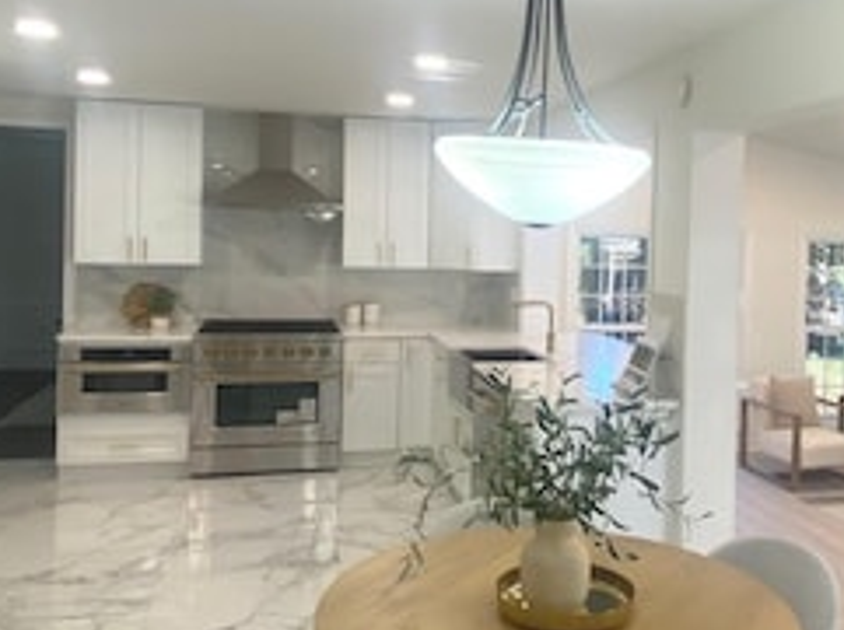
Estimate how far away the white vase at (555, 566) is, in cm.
205.1
